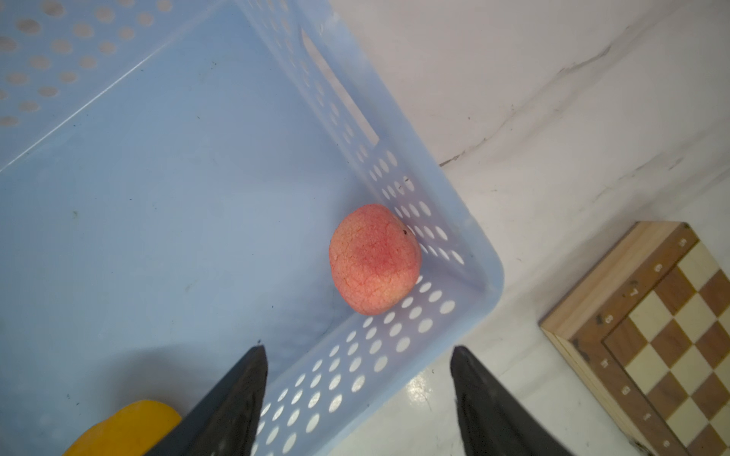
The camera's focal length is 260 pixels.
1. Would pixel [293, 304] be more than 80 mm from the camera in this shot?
yes
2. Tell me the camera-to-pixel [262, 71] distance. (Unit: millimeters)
About 180 mm from the camera.
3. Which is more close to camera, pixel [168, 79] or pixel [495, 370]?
Pixel [168, 79], I think.
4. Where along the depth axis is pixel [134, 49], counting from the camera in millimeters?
Estimated at 169 mm.
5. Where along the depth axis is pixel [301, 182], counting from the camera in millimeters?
Around 185 mm.
